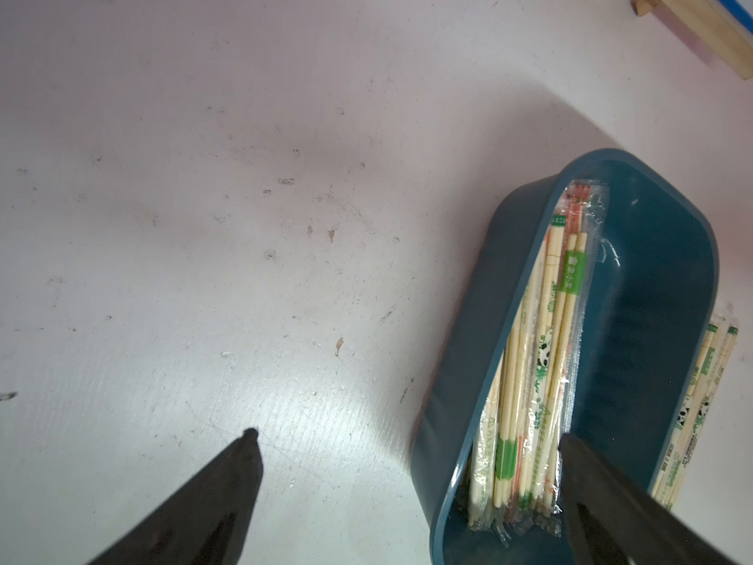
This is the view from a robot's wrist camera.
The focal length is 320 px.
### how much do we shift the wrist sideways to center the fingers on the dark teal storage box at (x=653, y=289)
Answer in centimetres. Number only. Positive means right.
19.5

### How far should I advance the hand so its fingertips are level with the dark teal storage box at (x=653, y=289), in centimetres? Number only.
15.5

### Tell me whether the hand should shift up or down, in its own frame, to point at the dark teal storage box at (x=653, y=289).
down

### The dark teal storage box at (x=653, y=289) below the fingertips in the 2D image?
no

